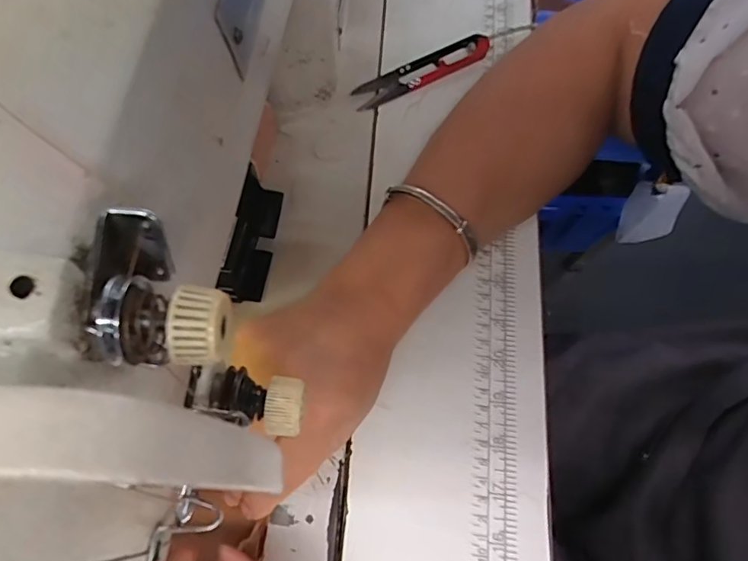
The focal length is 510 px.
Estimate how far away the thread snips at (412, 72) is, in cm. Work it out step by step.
Endpoints: (357, 108), (491, 47)
True size ~ 10.9 cm
Size in the image = sqrt((491 - 357)**2 + (108 - 47)**2) = 147 px
Depth = focal length * true size / size in the image = 510 * 10.9 / 147 = 37.8 cm
